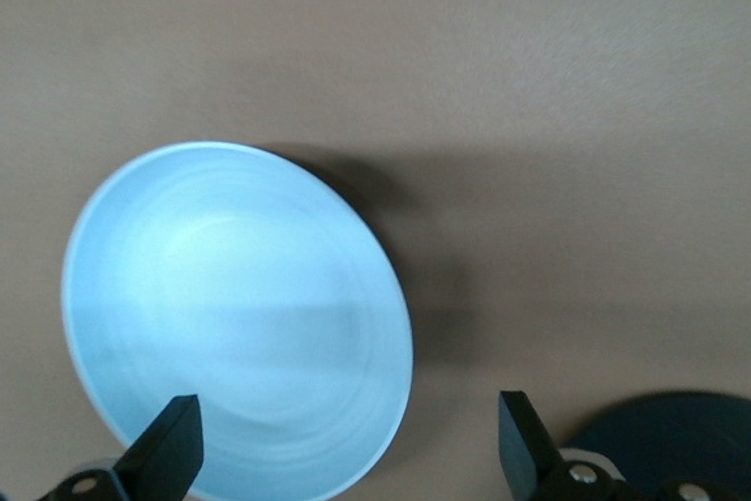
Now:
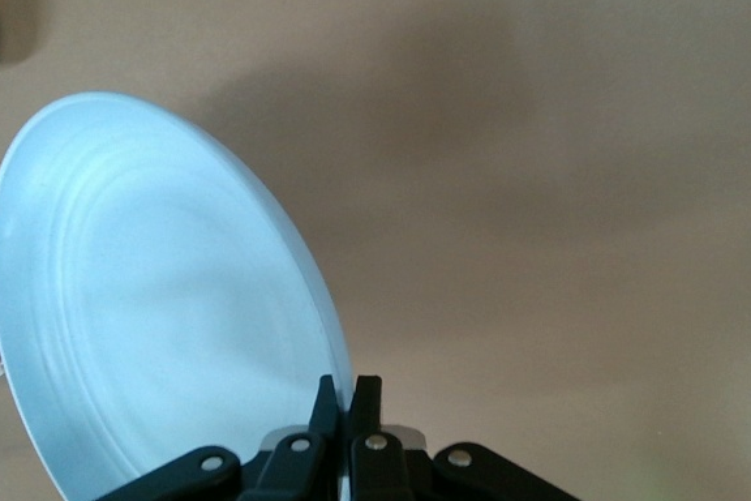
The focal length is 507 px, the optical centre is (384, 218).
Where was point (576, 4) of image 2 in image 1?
[157, 118]
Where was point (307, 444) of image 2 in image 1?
on the gripper
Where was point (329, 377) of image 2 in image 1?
on the gripper
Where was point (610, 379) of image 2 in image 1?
out of view
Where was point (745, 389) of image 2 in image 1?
out of view
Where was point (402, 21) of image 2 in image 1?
out of view
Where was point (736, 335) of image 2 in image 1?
out of view
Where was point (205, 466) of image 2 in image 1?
on the gripper
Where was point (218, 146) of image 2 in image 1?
moved
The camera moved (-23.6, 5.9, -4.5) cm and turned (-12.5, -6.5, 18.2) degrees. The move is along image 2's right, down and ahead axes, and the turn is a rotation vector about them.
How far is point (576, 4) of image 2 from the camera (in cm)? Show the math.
Same point in image 1: (157, 118)
Lens distortion: small
Corrected for the turn = (157, 118) rotated by (12.5, 6.5, -18.2) degrees = (176, 76)
Disparity in x = 176 - 576 = -400 px
Pixels from centre = 176 - 384 = -208 px
Depth = (focal length * move right - pixels from centre * move ahead) / disparity = (507 * (-23.6) - (-208) * (-4.5)) / (-400) = (-11965.2 - 936) / (-400) = -12901.2 / (-400) = 32.3 cm
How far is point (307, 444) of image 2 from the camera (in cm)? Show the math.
Same point in image 1: it moves with the camera, so can't triangulate
Depth ~ 11.7 cm
